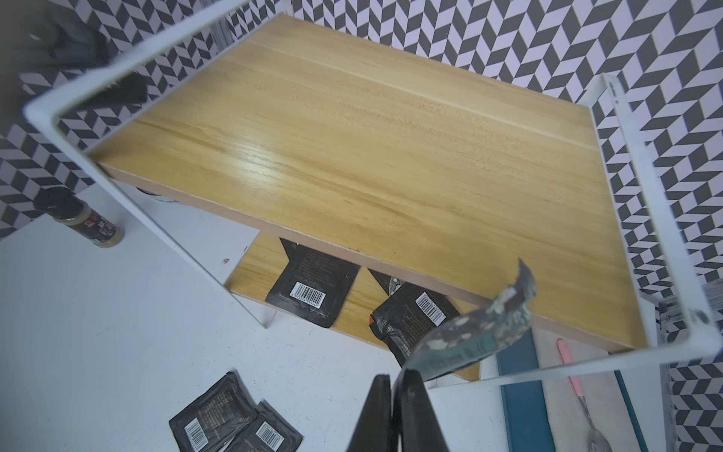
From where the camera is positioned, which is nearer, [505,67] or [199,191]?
[199,191]

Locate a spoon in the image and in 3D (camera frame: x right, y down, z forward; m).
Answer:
(590, 423), at (0.331, 0.272, 0.390)

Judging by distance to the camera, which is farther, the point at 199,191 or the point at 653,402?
the point at 653,402

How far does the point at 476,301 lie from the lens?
0.121m

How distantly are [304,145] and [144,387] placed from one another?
0.437 meters

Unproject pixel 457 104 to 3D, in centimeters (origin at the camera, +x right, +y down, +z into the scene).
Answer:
(6.1, -9.2, 19.1)

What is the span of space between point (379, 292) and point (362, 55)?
21.9 cm

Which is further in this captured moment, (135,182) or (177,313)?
(177,313)

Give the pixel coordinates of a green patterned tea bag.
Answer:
[481, 332]

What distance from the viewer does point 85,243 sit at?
45.2 cm

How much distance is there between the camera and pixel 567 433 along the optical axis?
1.242ft

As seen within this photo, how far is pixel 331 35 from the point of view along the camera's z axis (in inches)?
8.61

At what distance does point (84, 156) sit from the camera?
0.122m

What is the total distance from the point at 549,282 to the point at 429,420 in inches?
3.74

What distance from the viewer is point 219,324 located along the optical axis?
41.0cm

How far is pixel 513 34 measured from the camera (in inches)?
14.35

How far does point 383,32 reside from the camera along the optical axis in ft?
1.456

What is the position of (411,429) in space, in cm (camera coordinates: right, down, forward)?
(0.8, 4.4, 6.2)

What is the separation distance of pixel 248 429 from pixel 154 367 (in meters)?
0.169
